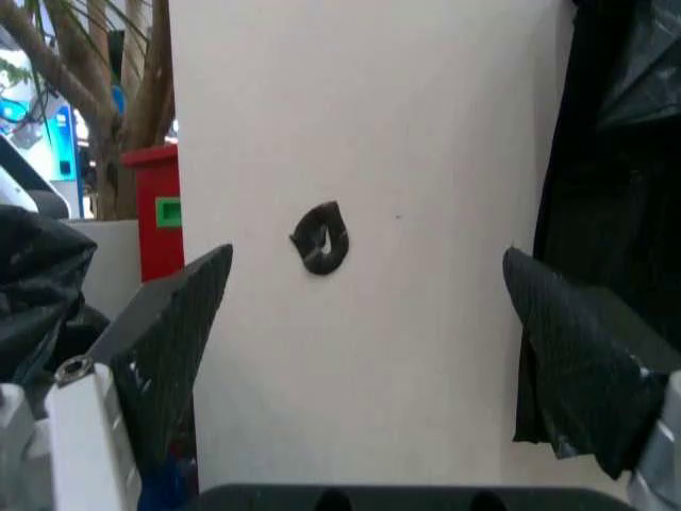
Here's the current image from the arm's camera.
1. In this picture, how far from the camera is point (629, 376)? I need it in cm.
about 7.2 cm
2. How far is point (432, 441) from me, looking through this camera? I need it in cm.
about 43.0 cm
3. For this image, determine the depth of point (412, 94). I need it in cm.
about 39.5 cm
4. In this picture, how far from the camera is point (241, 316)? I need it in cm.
about 44.7 cm
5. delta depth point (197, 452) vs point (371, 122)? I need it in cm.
about 6.9 cm
